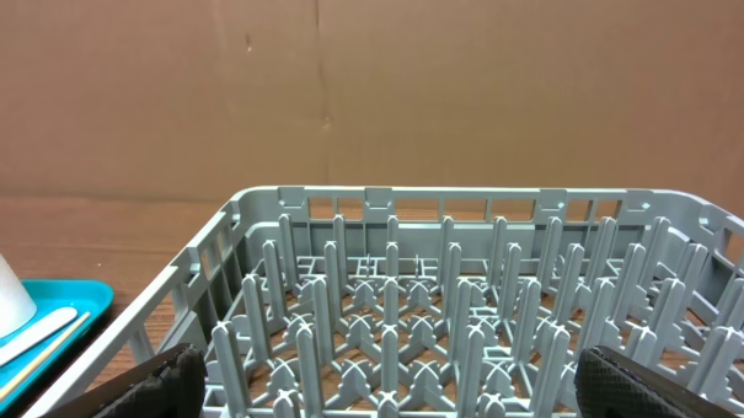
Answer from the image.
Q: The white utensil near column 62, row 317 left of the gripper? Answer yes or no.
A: Yes
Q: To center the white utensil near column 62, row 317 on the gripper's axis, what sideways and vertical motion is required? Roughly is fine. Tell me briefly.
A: It's 0.31 metres left and 0.17 metres down.
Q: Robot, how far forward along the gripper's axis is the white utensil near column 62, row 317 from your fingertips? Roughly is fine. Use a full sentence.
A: Moving straight along its axis, the tool tip reaches the level of the white utensil near column 62, row 317 after 0.23 metres.
